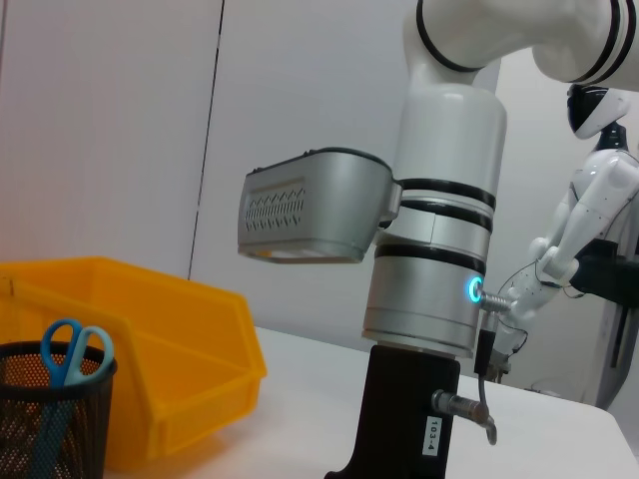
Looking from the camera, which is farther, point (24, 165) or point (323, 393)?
point (323, 393)

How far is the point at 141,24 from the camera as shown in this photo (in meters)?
0.675

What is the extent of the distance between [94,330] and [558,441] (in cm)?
48.3

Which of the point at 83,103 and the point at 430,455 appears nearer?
the point at 430,455

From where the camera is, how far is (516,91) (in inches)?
92.64

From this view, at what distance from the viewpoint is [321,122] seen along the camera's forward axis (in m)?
0.848

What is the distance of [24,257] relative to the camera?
571 mm

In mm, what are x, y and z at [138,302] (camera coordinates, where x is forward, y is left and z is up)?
(581, 166, -58)

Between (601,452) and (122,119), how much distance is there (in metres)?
0.611

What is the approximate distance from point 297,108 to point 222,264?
251 mm

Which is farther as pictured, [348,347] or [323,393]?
[348,347]

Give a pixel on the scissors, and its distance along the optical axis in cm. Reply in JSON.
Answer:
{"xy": [60, 354], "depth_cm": 39.4}

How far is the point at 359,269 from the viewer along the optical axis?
0.863 meters

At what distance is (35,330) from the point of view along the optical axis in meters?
0.463

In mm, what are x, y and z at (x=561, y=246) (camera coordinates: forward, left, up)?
(1900, -771, -15)

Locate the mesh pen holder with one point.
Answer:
(50, 424)

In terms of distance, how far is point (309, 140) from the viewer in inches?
33.59

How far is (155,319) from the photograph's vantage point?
1.875 feet

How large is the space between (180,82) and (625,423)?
181.2 cm
